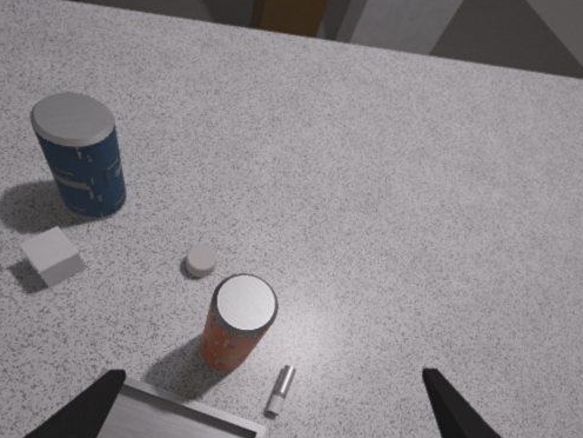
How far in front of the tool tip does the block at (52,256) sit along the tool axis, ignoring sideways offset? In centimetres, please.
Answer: around 21.3 cm
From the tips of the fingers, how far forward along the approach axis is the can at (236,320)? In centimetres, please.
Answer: around 12.7 cm
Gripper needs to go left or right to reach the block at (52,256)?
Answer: left
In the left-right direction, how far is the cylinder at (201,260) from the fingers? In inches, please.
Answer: left by 4.2 in
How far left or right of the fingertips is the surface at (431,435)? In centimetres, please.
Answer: right by 15.9 cm
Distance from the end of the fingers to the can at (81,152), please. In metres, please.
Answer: around 0.303 m
